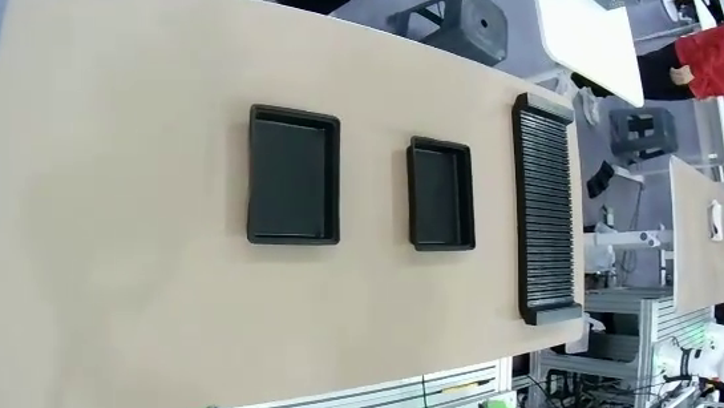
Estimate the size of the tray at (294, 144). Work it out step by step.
Real size ≈ 19.0 cm
Opposite edges: (293, 109), (293, 243)
Size in the image = 243 - 109 = 134 px
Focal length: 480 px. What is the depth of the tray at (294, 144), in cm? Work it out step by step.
Depth = focal length * real size / size in the image = 480 * 19.0 / 134 = 68.1 cm
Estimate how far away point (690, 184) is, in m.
1.527
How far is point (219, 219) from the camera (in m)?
0.623
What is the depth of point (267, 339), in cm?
65.9
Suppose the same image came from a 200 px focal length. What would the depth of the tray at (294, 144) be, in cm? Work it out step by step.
Depth = focal length * real size / size in the image = 200 * 19.0 / 134 = 28.4 cm
